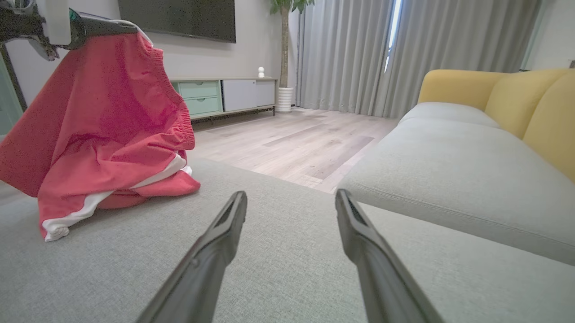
**Question:** The pale wood plank floor seen at (292, 143) is how far from the camera?
**Answer:** 197 cm

**Question:** Please report the distance between the lens and the tall plant seen at (284, 99).
**Answer:** 328 cm

**Question:** How far is the dark flat screen seen at (179, 17) from where the picture was taken?
**Answer:** 201 cm

**Question:** Which one is more distant from the lens: the point at (503, 59) or the point at (55, 153)?
**Answer:** the point at (503, 59)

**Question:** camera-to-point at (259, 35) minus camera-to-point at (167, 241)?
**Answer:** 270 cm

**Question:** Give me the depth of the point at (518, 109).
**Answer:** 117 cm

**Question:** Camera-to-point at (260, 24) range?
**Answer:** 291 cm

